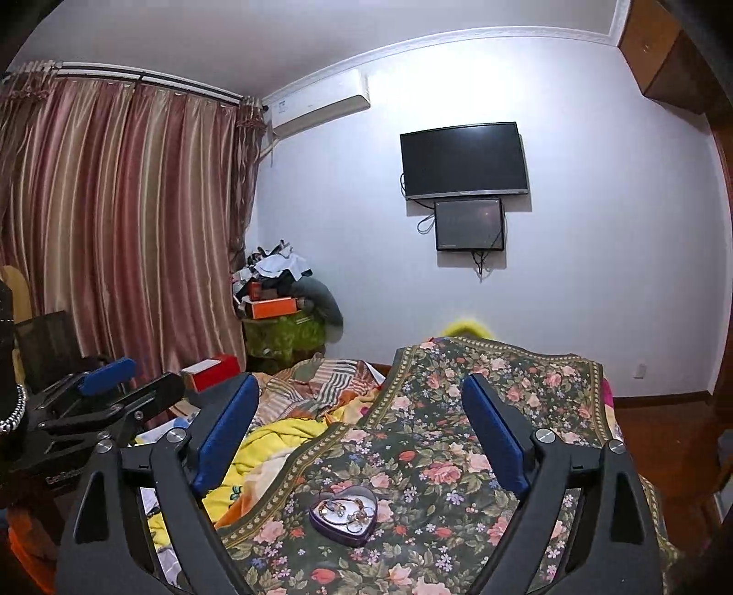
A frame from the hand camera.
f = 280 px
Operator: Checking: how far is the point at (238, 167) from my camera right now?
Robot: 6.5 feet.
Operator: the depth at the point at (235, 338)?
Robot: 6.1 feet.
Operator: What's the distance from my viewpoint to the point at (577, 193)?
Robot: 3.7 feet.
